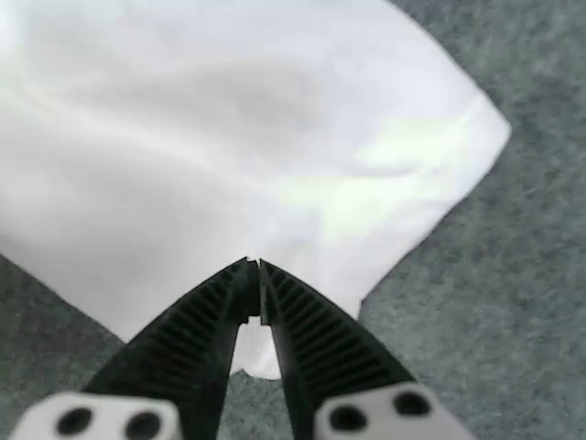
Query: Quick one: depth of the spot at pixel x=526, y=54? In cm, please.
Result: 16.6 centimetres.
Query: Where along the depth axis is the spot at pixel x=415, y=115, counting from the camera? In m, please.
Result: 0.168 metres.
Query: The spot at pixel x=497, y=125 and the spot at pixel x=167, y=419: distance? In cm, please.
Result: 16.3 centimetres.
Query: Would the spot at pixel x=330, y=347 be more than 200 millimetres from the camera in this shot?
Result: No.
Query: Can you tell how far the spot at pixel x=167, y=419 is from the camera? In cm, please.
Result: 7.1 centimetres.
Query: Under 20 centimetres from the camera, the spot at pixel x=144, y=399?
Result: Yes.
